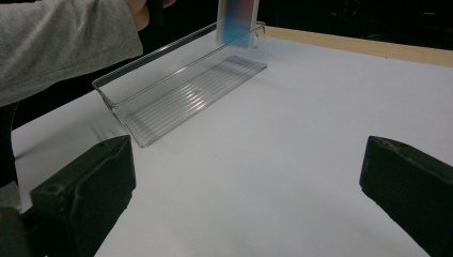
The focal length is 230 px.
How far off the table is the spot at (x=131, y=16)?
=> 126 millimeters.
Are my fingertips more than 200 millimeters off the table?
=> No.
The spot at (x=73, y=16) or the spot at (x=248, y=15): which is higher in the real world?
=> The spot at (x=73, y=16).
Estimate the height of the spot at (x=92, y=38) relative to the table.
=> 119 millimeters.
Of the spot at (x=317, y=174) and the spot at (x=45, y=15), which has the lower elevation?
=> The spot at (x=317, y=174).
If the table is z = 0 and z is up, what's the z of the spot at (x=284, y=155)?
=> 0 millimeters.
